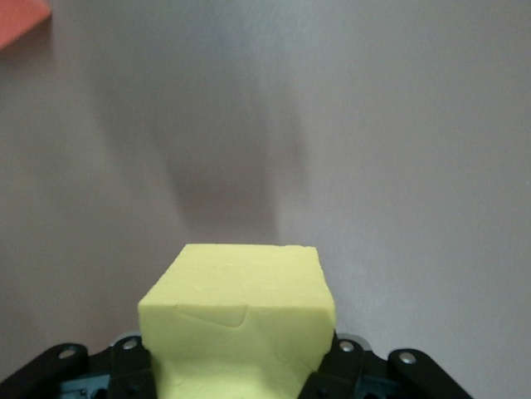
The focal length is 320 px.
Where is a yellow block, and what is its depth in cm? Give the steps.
Position in the image: (238, 317)
Edge pixels: (139, 321), (334, 321)
Apparent span = 334 − 139 = 195 px
Actual span ≈ 6.4 cm
Depth = focal length × actual span ÷ apparent span = 320 × 6.4 ÷ 195 = 10.5 cm
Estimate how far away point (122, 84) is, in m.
0.235
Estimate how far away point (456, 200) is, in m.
0.240
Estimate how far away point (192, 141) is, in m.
0.240
